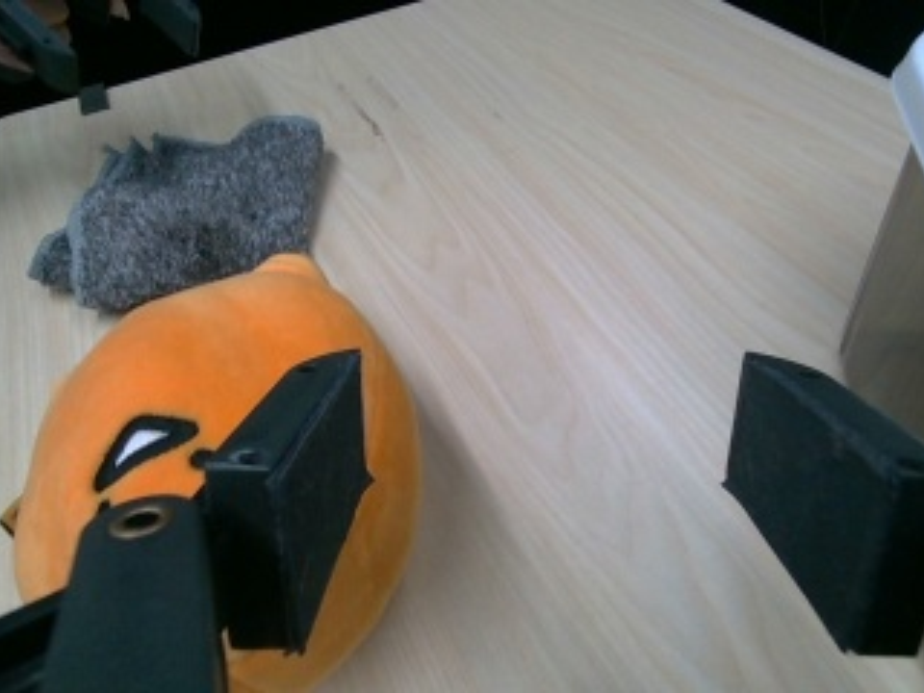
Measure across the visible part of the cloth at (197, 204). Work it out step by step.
Real size ≈ 16.2 cm
Edge pixels: (36, 257), (319, 165)
Apparent size = √((319 - 36)² + (257 - 165)²) = 298 px
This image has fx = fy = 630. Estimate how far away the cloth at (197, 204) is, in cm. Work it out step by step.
Depth = focal length × real size / apparent size = 630 × 16.2 / 298 = 34.2 cm
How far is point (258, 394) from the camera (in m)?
0.164
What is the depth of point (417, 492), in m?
0.197
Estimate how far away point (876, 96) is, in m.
0.432
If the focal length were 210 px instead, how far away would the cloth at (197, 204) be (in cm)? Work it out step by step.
Depth = focal length × real size / apparent size = 210 × 16.2 / 298 = 11.4 cm
